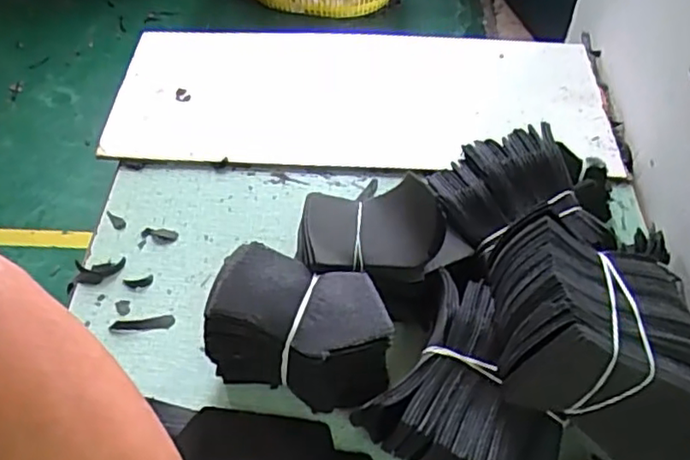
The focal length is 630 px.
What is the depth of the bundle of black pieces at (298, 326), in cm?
49.2
